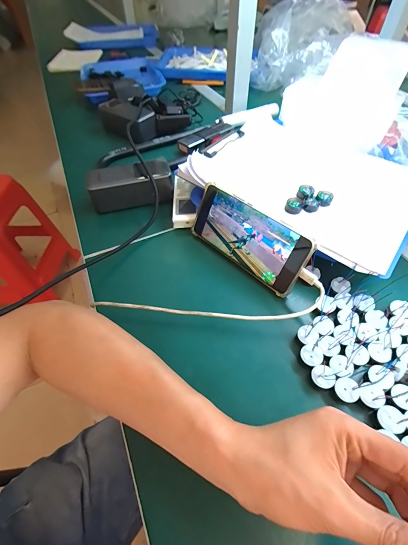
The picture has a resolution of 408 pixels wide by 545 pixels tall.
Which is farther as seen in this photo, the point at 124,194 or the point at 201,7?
the point at 201,7

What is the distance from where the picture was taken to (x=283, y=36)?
67.1cm

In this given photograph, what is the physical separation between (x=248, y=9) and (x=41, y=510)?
881 mm

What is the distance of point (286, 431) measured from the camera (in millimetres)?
177

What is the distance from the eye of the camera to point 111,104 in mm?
595

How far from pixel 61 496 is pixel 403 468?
442mm

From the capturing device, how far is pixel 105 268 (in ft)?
1.195

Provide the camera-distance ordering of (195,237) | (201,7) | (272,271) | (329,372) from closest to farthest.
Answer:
(329,372) < (272,271) < (195,237) < (201,7)

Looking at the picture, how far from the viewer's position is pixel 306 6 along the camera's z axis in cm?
71.0

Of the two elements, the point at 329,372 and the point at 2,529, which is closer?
the point at 329,372

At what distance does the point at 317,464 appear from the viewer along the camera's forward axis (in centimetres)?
15.9

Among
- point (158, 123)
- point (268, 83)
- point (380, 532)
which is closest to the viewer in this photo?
point (380, 532)

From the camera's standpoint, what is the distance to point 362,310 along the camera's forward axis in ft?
0.995

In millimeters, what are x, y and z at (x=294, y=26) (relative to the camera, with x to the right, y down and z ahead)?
(247, -669, 737)

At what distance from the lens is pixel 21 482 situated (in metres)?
0.389

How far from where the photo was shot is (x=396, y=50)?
42.2 centimetres

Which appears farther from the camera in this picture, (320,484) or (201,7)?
(201,7)

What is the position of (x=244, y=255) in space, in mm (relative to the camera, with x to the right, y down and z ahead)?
(53, -23, 353)

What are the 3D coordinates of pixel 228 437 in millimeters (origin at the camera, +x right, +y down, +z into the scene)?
(17, 113, 186)

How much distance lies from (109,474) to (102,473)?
0.011 metres

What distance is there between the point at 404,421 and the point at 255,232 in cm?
23.2

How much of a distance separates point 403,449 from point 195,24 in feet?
5.151
